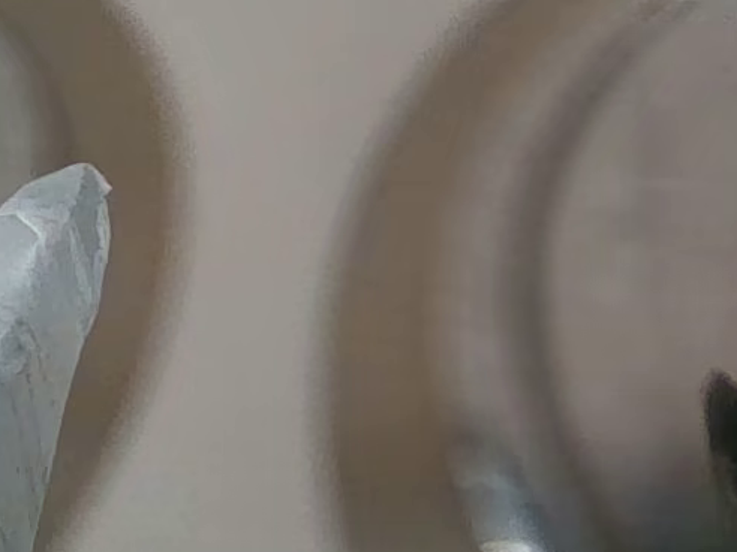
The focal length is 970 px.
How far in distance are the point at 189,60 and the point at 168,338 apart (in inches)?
3.55

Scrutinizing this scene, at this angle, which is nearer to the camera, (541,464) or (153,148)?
(541,464)

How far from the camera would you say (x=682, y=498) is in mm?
191

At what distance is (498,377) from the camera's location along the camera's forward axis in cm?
20.7

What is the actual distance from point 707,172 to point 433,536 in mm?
108

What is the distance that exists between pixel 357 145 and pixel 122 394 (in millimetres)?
85

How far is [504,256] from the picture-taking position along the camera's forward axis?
0.722ft

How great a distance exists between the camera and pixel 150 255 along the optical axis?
249 mm

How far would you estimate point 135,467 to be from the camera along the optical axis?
0.722 ft

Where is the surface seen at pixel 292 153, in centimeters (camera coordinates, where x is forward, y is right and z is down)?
(25.5, -2.0, -3.3)

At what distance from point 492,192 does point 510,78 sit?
1.42 inches

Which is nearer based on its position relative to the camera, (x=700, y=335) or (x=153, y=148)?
(x=700, y=335)

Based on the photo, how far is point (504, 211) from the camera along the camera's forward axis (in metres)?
0.224

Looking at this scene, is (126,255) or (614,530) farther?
(126,255)

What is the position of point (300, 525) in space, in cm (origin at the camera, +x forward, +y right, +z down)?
(20.5, -1.4, 5.2)

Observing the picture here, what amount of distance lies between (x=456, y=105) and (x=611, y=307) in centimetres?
6.8

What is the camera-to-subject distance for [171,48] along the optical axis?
284 millimetres

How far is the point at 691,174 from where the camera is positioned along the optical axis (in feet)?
0.748

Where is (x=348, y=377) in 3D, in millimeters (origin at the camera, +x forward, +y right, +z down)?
(215, -4, 22)

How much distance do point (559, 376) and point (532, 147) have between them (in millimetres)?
58

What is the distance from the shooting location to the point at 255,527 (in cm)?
20.7
